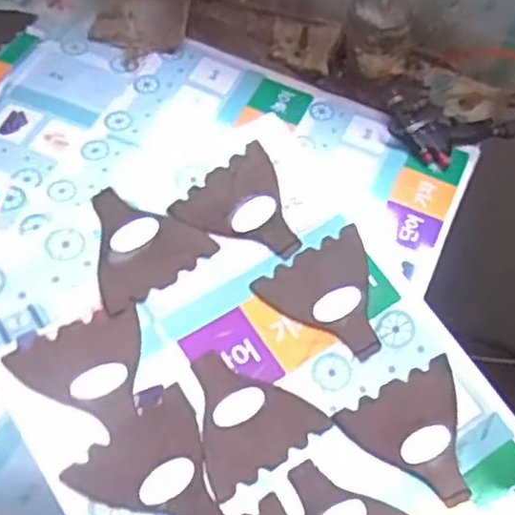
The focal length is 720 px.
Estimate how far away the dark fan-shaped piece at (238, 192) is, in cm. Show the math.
Endpoints: (167, 215), (261, 146)
Actual size ≈ 11.7 cm
Apparent size = √((261 − 167)² + (215 − 146)²) = 117 px
Distance = focal length × actual size / apparent size = 720 × 11.7 / 117 = 72.0 cm
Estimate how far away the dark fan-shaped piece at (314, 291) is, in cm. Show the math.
Endpoints: (302, 250), (365, 358)
Actual size ≈ 12.0 cm
Apparent size = √((365 − 302)² + (358 − 250)²) = 125 px
Distance = focal length × actual size / apparent size = 720 × 12.0 / 125 = 69.1 cm
